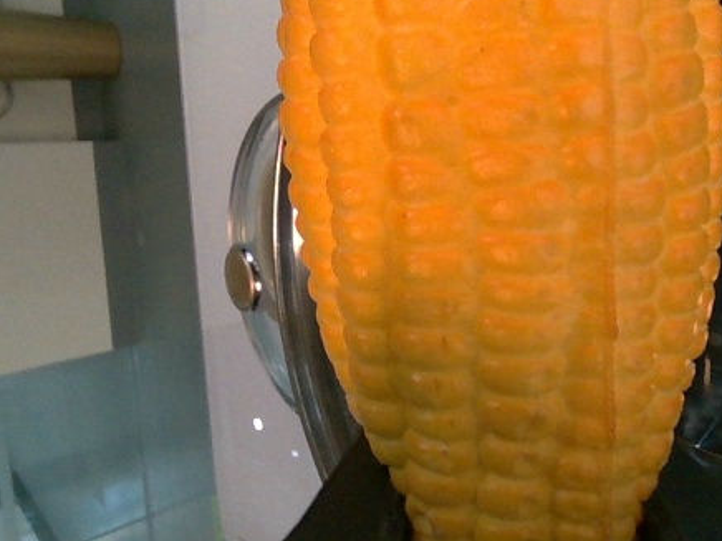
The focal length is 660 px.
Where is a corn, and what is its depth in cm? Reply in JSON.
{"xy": [504, 27], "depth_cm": 5.9}
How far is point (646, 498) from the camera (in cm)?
7.2
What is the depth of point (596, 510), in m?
0.07
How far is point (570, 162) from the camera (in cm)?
6.0
